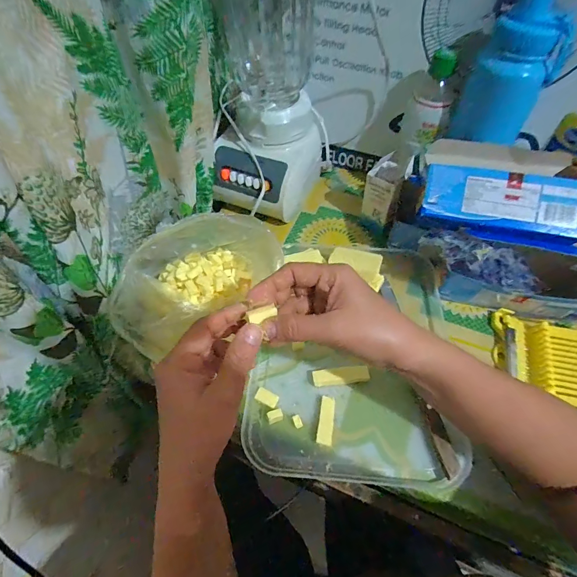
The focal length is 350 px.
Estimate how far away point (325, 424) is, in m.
0.385
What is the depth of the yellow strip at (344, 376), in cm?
42.0
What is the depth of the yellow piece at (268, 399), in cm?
40.5
